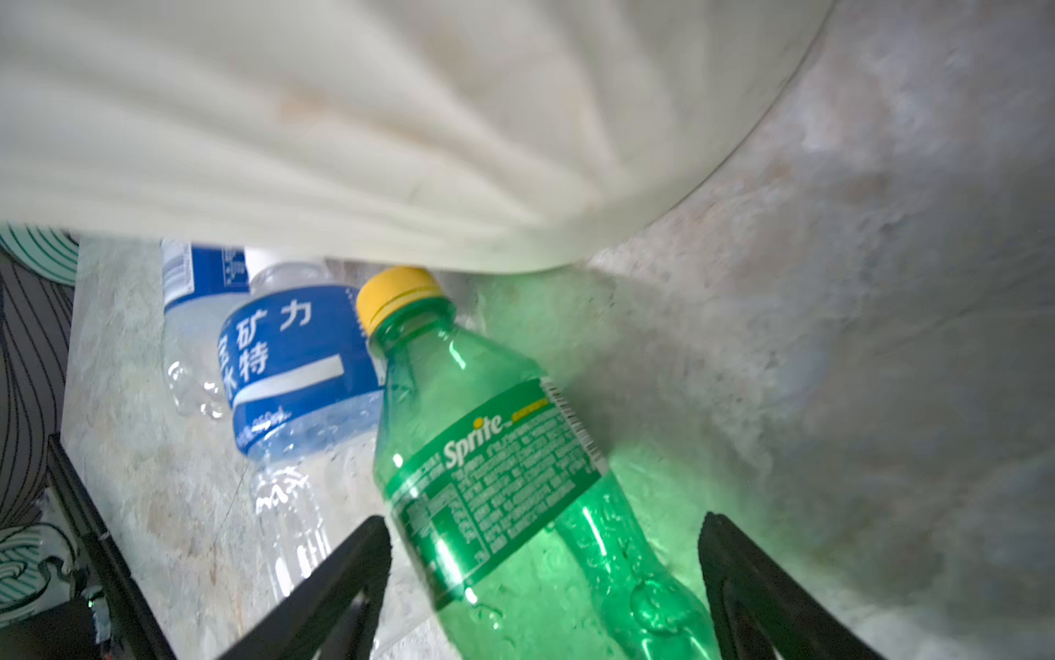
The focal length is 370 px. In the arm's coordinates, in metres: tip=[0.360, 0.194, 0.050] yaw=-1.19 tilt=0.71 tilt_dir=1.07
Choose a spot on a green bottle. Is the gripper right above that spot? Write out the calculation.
Green bottle: at (507, 434)
Where the gripper would land: (537, 537)
Offset right in the picture ≈ -0.005 m
Offset up in the picture ≈ 0.025 m
Picture right, in the arm's axes = (cos(yaw), sin(yaw)) = (cos(-1.19), sin(-1.19)) = (0.372, -0.928)
Picture up, in the arm's axes = (-sin(yaw), cos(yaw)) = (0.928, 0.372)
Move = offset right * picture right + offset up * picture up = -0.005 * (0.372, -0.928) + 0.025 * (0.928, 0.372) = (0.021, 0.014) m
Target = tip + move = (0.360, 0.194) + (0.021, 0.014) = (0.381, 0.208) m
Distance to move = sqrt(0.021^2 + 0.014^2) = 0.025 m
Lined up (within 0.02 m)? 0.025 >= 0.02, so no
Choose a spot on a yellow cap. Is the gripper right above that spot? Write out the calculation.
Yellow cap: at (401, 285)
Where the gripper would land: (537, 537)
Offset right in the picture ≈ -0.053 m
Offset up in the picture ≈ 0.065 m
Picture right, in the arm's axes = (cos(yaw), sin(yaw)) = (cos(-1.19), sin(-1.19)) = (0.372, -0.928)
Picture up, in the arm's axes = (-sin(yaw), cos(yaw)) = (0.928, 0.372)
Move = offset right * picture right + offset up * picture up = -0.053 * (0.372, -0.928) + 0.065 * (0.928, 0.372) = (0.041, 0.073) m
Target = tip + move = (0.360, 0.194) + (0.041, 0.073) = (0.401, 0.267) m
Distance to move = sqrt(0.041^2 + 0.073^2) = 0.084 m
Lined up (within 0.02 m)? 0.084 >= 0.02, so no
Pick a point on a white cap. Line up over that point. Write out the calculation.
White cap: at (258, 267)
Where the gripper would land: (537, 537)
Offset right in the picture ≈ -0.135 m
Offset up in the picture ≈ 0.078 m
Picture right, in the arm's axes = (cos(yaw), sin(yaw)) = (cos(-1.19), sin(-1.19)) = (0.372, -0.928)
Picture up, in the arm's axes = (-sin(yaw), cos(yaw)) = (0.928, 0.372)
Move = offset right * picture right + offset up * picture up = -0.135 * (0.372, -0.928) + 0.078 * (0.928, 0.372) = (0.022, 0.154) m
Target = tip + move = (0.360, 0.194) + (0.022, 0.154) = (0.382, 0.348) m
Distance to move = sqrt(0.022^2 + 0.154^2) = 0.156 m
Lined up before moving (within 0.02 m)? 0.156 >= 0.02, so no
